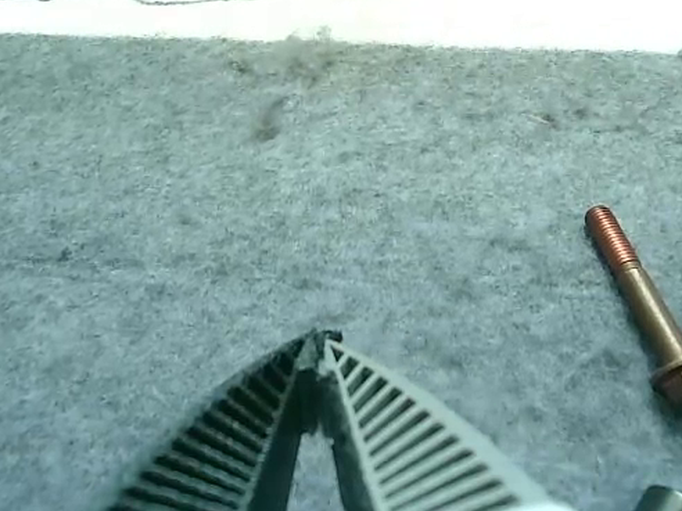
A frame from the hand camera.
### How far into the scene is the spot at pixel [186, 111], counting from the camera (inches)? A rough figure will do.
11 in

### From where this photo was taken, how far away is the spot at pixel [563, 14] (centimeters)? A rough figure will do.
30 cm

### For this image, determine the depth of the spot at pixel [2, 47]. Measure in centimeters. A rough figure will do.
32 cm

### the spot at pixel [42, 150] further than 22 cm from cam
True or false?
True

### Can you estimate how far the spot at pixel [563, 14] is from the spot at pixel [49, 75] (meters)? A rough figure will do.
0.25 m

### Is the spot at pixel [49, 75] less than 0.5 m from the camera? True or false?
True

